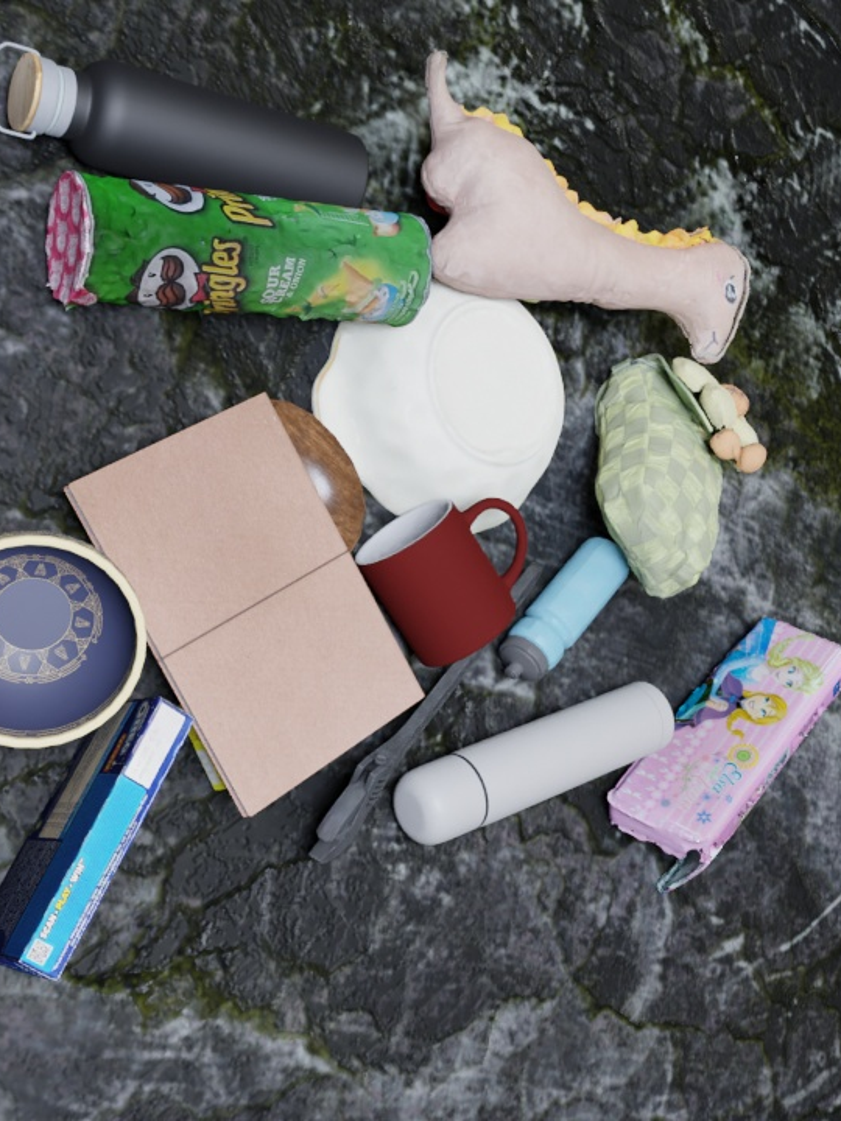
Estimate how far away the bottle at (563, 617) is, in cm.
100.3
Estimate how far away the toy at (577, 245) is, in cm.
97.2
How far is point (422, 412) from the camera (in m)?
0.929
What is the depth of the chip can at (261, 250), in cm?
84.0
